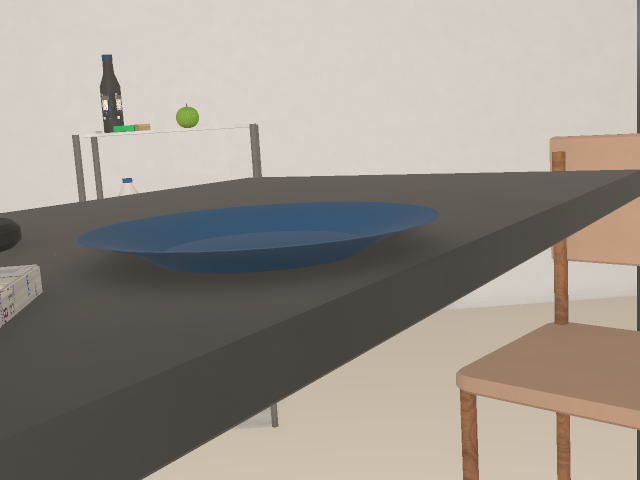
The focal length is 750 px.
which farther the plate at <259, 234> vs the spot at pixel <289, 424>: spot at pixel <289, 424>
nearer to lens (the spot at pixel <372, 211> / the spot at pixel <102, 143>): spot at pixel <372, 211>
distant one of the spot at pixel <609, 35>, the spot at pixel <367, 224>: spot at pixel <609, 35>
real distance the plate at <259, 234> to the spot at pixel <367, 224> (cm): 7.4
